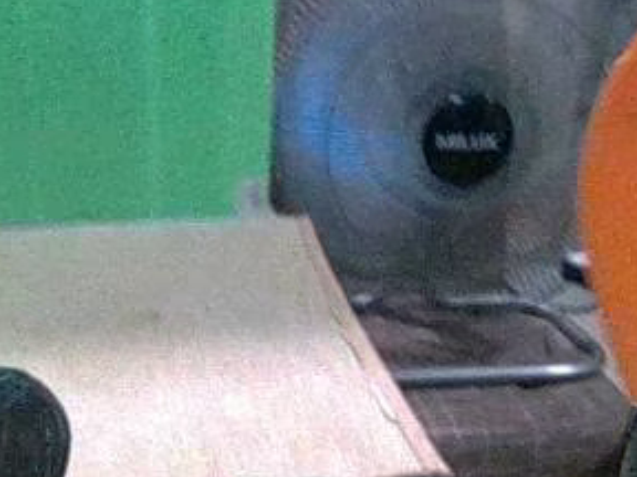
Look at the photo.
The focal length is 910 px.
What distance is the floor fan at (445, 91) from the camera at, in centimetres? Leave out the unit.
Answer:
101.3
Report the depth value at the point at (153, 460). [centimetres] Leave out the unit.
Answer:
39.9
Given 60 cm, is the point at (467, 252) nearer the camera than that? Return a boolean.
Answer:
false
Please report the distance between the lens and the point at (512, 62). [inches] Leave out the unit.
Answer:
40.9
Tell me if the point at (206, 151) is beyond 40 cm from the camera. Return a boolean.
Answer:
true
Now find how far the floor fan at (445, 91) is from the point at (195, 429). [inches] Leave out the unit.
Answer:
26.3
